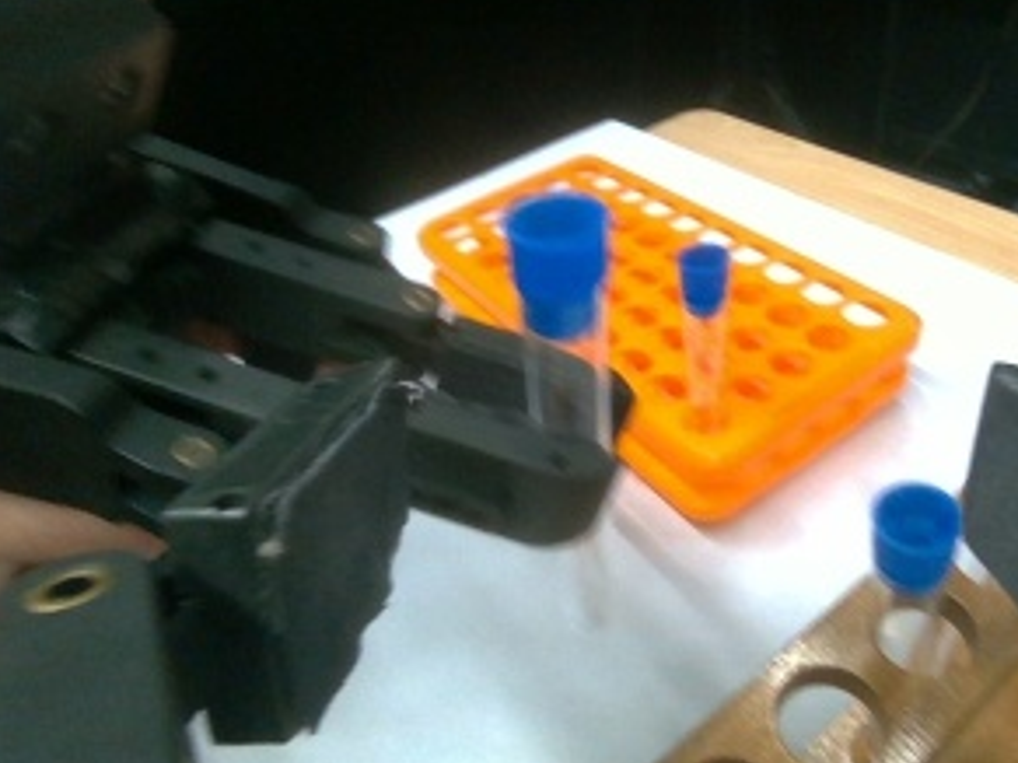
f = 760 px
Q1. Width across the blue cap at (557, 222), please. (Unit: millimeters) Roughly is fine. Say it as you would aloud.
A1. thirteen millimetres

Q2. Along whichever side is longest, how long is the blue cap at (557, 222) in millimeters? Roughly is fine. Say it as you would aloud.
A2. twenty-one millimetres

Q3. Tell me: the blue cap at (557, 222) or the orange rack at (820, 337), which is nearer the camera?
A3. the blue cap

